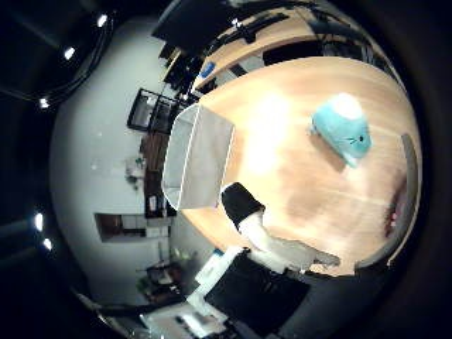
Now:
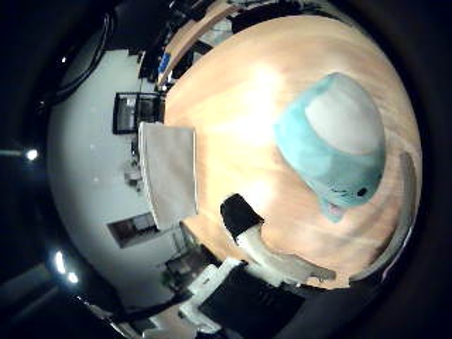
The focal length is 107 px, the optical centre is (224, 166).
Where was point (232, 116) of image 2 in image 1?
[275, 116]
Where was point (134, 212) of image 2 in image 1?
[126, 209]
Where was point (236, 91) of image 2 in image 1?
[279, 100]
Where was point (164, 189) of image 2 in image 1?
[200, 167]
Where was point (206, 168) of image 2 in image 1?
[243, 156]
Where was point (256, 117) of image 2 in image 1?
[294, 117]
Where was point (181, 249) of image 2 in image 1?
[164, 260]
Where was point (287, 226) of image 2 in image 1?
[319, 195]
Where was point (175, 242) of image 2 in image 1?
[160, 251]
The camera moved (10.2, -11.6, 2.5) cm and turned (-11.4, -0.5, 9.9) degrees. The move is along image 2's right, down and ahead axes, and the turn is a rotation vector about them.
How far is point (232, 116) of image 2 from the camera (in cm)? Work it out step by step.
Same point in image 1: (275, 116)
Lens distortion: too large to triangulate
Depth by eye ~ 21.2 cm
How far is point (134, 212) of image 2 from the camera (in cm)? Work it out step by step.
Same point in image 1: (126, 209)
Lens distortion: too large to triangulate
Depth by eye ~ 197.5 cm
